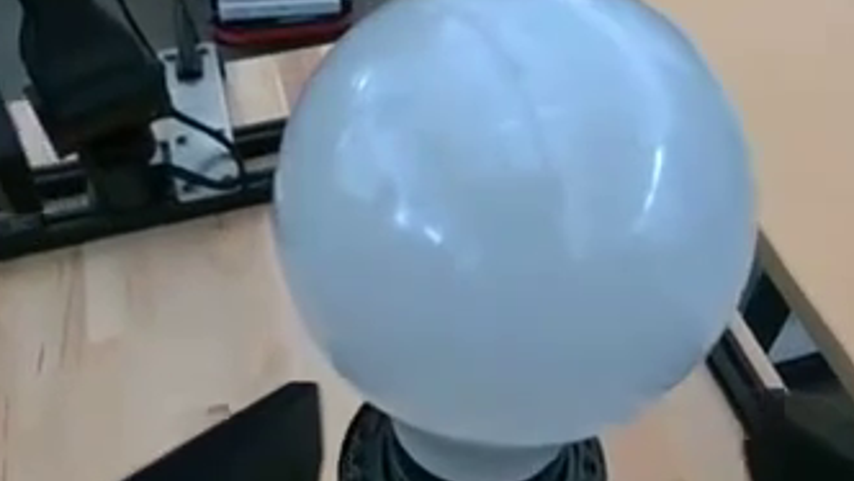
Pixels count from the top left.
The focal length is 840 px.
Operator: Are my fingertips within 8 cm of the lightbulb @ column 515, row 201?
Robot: Yes.
